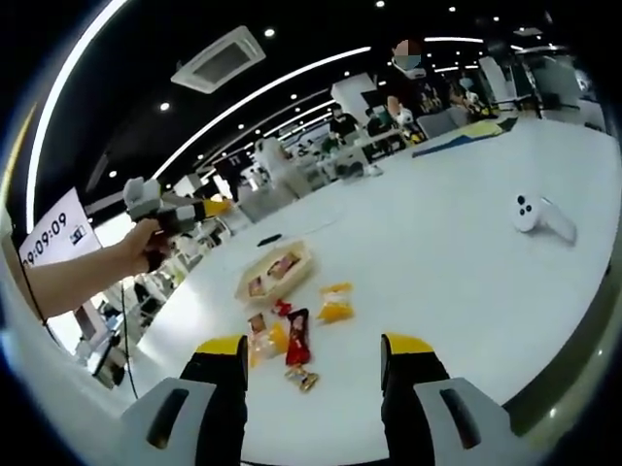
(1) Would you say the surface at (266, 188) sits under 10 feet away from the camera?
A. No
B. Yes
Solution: B.
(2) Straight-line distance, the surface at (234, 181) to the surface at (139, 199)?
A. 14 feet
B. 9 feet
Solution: B.
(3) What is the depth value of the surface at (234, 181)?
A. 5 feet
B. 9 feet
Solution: B.
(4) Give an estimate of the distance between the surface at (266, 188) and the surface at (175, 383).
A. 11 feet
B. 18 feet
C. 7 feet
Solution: C.
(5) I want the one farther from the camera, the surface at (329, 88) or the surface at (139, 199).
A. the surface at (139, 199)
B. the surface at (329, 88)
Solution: B.
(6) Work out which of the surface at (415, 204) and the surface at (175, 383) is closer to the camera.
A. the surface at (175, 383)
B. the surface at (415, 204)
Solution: A.
